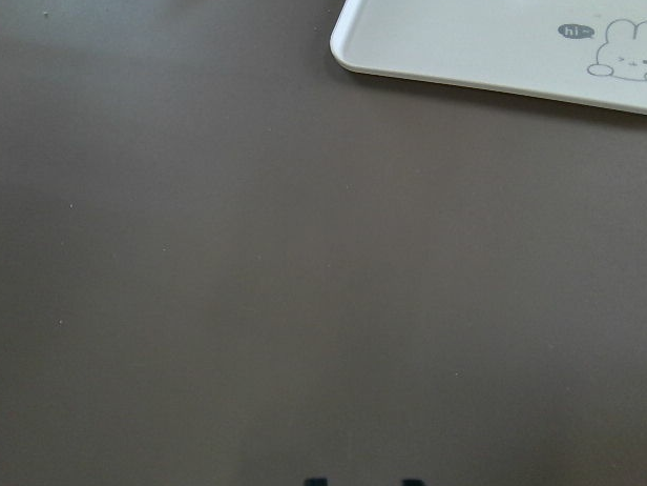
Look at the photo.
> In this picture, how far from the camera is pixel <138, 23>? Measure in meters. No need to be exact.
It's 0.52 m away.
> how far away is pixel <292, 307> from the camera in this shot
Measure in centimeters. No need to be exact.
Roughly 36 cm from the viewpoint.
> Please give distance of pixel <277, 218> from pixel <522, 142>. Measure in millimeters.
202 mm
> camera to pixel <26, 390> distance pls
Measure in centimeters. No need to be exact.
It's 38 cm away.
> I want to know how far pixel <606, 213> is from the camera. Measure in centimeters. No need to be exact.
About 35 cm from the camera.
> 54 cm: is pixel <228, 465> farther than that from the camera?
No
